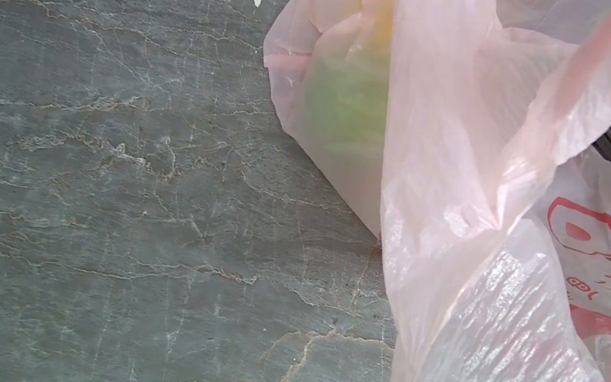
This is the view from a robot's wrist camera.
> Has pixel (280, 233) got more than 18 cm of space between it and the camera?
yes
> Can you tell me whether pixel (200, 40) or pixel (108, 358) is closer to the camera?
pixel (108, 358)
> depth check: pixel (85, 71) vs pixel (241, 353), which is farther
pixel (85, 71)
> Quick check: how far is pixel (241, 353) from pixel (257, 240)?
6.5 cm
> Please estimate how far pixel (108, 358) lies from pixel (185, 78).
16.9 cm
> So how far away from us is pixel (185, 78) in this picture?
27.1 cm
